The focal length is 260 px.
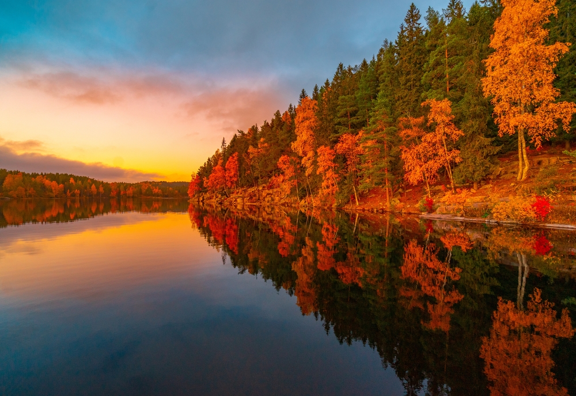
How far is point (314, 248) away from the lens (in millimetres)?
16531

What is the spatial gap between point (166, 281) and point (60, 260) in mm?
7639

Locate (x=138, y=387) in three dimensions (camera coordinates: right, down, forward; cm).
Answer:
(-277, 350, 487)

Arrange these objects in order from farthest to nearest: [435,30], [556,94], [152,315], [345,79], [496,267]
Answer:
[345,79]
[435,30]
[556,94]
[496,267]
[152,315]

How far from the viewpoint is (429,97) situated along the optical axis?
31828 millimetres

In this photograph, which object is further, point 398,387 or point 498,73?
point 498,73

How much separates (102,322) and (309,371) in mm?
5971

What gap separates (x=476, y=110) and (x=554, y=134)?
7.54 m

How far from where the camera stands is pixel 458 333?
632 centimetres

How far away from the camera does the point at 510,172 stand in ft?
96.9

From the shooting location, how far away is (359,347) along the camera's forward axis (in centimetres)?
616

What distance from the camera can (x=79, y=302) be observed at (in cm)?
862

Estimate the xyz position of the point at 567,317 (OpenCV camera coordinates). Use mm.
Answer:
(7465, 3183, 7008)

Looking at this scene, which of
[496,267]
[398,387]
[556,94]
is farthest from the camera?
[556,94]

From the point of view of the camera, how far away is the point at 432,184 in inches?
1499

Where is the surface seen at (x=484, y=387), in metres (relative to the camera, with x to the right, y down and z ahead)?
(3.48, 3.34, 4.64)

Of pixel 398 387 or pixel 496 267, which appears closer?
pixel 398 387

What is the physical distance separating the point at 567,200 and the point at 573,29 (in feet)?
78.0

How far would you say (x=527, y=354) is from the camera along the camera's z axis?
5457 mm

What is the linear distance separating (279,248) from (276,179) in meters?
52.3

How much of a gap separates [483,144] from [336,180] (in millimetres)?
21199

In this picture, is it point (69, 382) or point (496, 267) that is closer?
point (69, 382)

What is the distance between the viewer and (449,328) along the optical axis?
659 centimetres
